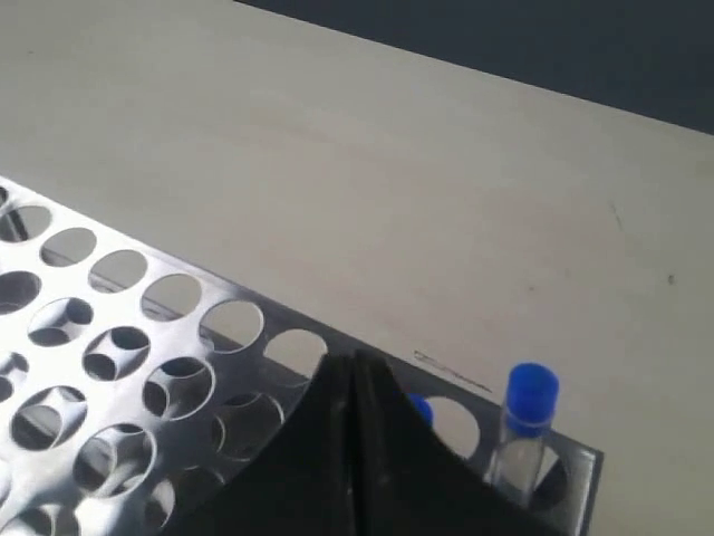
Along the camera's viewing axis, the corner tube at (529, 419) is 5.1 in out.
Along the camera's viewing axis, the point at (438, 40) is 20.5 in out.
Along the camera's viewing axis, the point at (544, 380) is 5.1 in out.
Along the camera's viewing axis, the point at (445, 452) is 3.1 in out.
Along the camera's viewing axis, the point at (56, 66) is 19.2 in out.
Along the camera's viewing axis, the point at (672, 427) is 10.1 in out.
